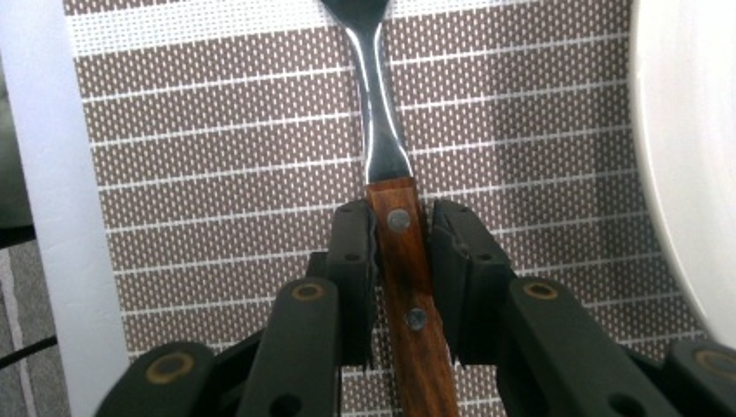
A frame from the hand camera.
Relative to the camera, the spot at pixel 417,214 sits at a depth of 0.089m.
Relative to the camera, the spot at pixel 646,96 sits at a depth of 0.073m.
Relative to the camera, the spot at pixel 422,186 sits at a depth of 0.111m.
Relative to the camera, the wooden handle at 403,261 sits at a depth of 0.090m.
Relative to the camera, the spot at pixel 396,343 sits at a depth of 0.092m.
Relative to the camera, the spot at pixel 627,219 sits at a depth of 0.111m.
